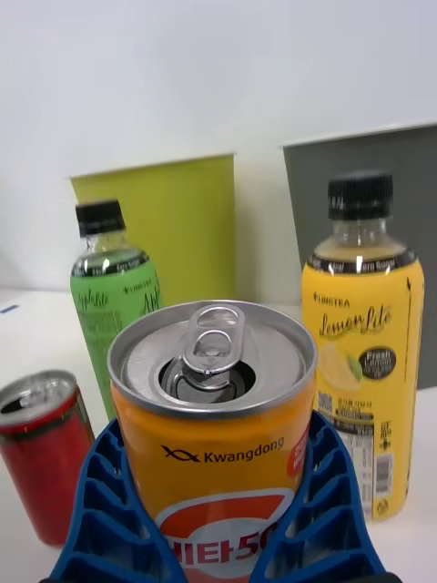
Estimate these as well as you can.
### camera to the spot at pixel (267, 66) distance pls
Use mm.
438 mm

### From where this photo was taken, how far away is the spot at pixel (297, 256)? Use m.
0.52 m

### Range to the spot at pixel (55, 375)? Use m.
0.23 m

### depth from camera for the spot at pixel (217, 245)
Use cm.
41 cm

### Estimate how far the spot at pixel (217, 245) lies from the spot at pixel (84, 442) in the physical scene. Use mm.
257 mm

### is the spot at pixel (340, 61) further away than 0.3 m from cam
Yes

